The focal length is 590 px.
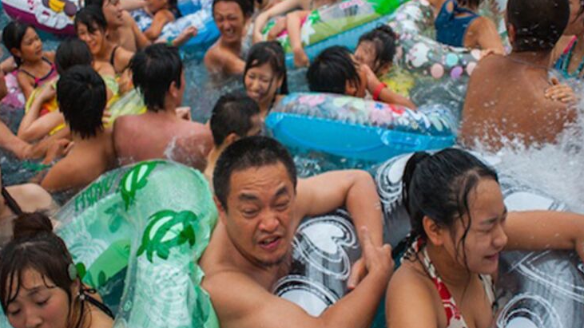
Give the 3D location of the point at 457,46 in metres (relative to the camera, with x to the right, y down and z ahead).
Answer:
(1.40, -1.00, 5.01)

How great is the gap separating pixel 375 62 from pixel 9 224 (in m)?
2.78

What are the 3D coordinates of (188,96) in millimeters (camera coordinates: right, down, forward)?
(-974, -636, 5582)

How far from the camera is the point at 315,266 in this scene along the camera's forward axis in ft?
8.77

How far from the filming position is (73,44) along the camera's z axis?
4.47 m

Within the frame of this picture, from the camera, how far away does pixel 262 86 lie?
13.5 feet

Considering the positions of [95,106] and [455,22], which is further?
[455,22]

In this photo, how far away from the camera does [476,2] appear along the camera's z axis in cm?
478

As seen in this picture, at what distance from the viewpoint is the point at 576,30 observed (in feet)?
12.7

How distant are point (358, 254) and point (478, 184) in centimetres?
89

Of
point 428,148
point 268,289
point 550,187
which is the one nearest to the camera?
point 268,289

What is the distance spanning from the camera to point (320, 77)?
4.23m

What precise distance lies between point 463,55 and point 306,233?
2.43m

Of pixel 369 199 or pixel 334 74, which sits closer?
pixel 369 199

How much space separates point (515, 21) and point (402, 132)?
0.95 meters

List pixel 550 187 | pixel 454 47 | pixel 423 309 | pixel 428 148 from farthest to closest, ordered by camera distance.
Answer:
1. pixel 454 47
2. pixel 428 148
3. pixel 550 187
4. pixel 423 309

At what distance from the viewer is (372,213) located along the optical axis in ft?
9.59

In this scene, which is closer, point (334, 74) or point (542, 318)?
point (542, 318)

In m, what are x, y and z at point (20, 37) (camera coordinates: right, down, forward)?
(-2.20, -1.03, 4.74)

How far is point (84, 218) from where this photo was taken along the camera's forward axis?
9.98ft

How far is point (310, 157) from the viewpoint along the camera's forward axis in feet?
13.8

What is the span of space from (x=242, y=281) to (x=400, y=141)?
1.71 m

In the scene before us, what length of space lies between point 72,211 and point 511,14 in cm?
258
